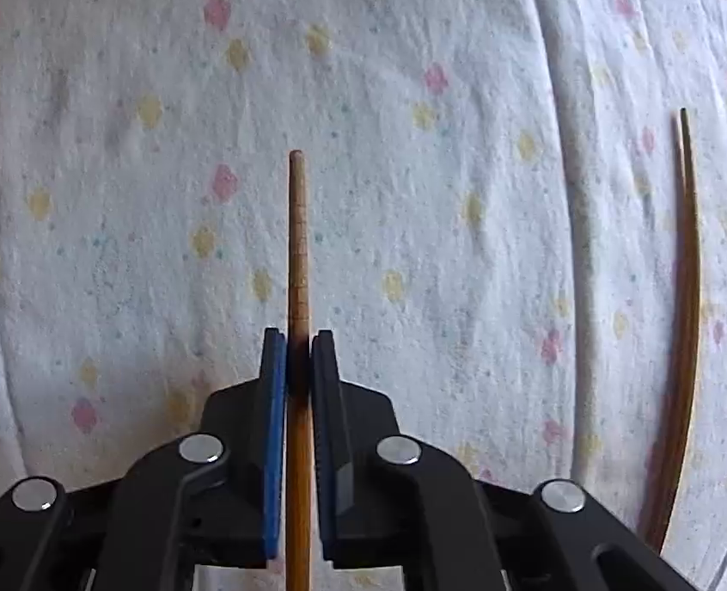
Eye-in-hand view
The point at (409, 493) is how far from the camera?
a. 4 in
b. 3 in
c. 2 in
b
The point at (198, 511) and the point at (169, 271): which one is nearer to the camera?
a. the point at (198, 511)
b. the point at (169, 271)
a
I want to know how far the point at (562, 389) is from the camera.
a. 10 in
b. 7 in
b
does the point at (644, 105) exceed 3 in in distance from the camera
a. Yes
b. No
a
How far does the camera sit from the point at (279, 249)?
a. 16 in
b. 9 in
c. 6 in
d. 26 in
c
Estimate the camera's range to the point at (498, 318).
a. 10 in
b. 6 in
b
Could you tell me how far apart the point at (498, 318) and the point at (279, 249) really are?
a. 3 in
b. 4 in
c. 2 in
a
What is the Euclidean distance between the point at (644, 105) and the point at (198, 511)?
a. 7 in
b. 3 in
a
